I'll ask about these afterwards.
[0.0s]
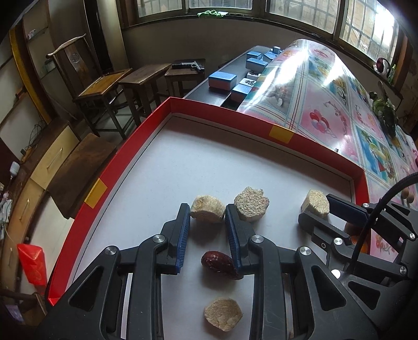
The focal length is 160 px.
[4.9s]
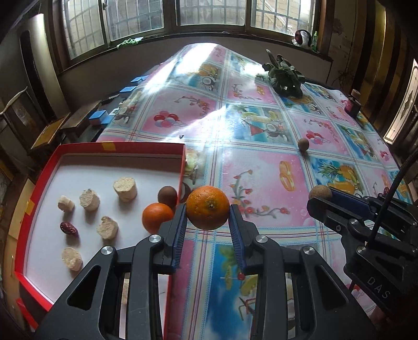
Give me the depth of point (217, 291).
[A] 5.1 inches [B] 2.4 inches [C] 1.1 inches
A
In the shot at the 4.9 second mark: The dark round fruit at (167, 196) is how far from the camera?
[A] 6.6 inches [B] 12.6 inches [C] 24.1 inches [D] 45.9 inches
A
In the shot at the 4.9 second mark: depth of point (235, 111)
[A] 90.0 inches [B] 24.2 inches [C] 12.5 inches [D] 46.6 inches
C
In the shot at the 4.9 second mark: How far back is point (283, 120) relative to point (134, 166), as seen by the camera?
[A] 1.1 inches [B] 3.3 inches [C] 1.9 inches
B
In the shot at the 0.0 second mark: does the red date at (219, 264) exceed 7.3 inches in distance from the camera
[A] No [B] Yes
A
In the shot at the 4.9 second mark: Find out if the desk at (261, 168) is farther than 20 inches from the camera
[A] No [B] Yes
A
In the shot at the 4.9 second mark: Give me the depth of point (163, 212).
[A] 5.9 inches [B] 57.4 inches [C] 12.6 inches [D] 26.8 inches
A
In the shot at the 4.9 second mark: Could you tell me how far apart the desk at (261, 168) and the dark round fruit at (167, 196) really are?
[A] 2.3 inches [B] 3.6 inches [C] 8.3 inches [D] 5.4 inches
D
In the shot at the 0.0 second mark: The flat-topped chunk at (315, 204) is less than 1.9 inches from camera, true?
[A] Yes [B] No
B
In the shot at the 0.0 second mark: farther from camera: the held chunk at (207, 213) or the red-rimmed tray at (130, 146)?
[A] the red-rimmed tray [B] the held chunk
A
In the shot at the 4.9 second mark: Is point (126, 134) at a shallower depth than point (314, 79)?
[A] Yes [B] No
A
